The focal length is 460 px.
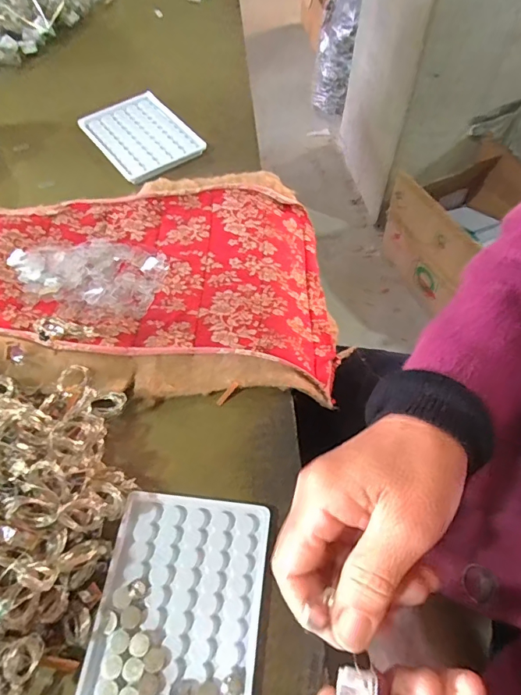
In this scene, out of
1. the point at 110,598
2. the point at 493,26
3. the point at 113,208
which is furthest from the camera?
the point at 493,26

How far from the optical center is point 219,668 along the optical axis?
25.4 centimetres

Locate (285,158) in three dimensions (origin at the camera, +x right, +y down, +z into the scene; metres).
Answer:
(0.085, -0.633, 1.534)

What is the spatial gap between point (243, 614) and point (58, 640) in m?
0.106

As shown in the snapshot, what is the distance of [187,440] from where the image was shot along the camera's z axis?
0.326m

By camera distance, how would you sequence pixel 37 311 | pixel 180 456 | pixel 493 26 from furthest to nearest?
pixel 493 26, pixel 37 311, pixel 180 456

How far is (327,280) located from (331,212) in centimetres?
31.5

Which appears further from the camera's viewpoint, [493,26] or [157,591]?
[493,26]

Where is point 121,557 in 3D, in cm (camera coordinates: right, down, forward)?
(-8.6, 13.1, 28.4)

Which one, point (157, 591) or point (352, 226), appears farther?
point (352, 226)

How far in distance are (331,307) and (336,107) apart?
892 mm

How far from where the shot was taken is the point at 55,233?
0.427m

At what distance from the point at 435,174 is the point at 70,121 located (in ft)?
3.331

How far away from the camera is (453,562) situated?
369mm

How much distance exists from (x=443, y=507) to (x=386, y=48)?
1.310 meters

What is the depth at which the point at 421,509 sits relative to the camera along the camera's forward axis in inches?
8.33

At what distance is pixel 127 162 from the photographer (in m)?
0.488

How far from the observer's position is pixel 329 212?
145.6cm

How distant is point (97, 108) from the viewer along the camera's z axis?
1.781 feet

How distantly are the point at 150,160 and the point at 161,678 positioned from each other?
45.3 centimetres

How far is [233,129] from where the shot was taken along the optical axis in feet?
1.680

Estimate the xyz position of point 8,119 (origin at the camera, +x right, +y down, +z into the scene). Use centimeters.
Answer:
(-30.2, -27.4, 54.8)

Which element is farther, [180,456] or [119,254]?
[119,254]
